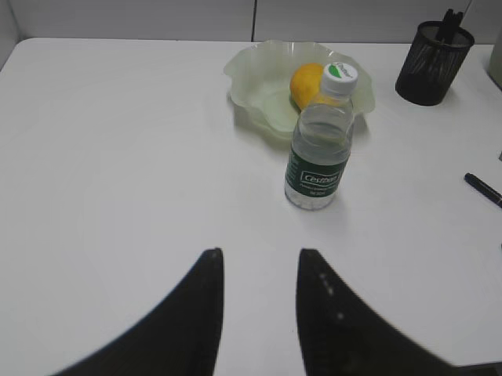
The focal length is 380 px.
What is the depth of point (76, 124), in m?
0.516
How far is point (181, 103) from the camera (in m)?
0.564
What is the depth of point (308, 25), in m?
0.698
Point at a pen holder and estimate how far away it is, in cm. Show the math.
Position in the image: (433, 62)
Endpoints: (408, 54), (455, 72)
Size in pixels = sqrt((455 - 408)^2 + (72 - 54)^2) = 50 px
Physical size ≈ 7.3 cm
Depth = focal length * physical size / size in pixels = 380 * 7.3 / 50 = 55.5 cm
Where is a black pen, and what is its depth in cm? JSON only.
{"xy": [480, 186], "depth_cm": 48.8}
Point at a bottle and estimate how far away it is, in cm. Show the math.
Position in the image: (321, 142)
Endpoints: (295, 130), (351, 141)
Size in pixels = sqrt((351 - 295)^2 + (141 - 130)^2) = 57 px
Physical size ≈ 5.7 cm
Depth = focal length * physical size / size in pixels = 380 * 5.7 / 57 = 38.0 cm
